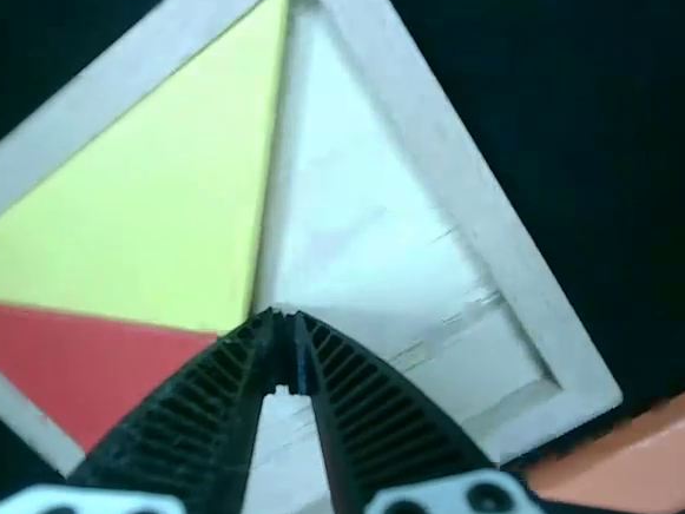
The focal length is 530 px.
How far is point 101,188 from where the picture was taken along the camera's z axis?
11.5cm

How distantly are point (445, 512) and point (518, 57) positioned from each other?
8.8 cm

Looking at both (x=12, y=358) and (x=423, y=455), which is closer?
(x=423, y=455)

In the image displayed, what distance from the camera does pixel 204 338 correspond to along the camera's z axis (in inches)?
5.02

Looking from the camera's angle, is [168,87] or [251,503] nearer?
[168,87]

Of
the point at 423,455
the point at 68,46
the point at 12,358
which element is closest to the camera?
the point at 423,455

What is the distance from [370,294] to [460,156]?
0.038 m

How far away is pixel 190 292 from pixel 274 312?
0.020 meters

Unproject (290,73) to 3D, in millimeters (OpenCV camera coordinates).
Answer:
(-11, -38, 111)

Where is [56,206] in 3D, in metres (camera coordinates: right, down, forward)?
(-0.063, -0.011, 0.117)

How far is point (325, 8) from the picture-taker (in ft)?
0.350

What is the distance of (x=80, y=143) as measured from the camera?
112 millimetres

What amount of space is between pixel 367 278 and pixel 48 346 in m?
0.078

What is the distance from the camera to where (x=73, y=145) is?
0.368ft

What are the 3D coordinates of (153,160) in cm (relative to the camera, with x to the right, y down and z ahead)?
(-4.1, -2.1, 11.4)

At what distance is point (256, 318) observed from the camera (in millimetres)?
122

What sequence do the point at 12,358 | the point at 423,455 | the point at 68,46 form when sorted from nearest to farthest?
1. the point at 423,455
2. the point at 68,46
3. the point at 12,358

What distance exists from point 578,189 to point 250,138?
2.88 inches

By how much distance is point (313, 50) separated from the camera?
10.9cm

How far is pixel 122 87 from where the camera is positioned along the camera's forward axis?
10.9cm

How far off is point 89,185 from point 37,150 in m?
0.013

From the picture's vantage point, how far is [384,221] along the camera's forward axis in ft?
0.400
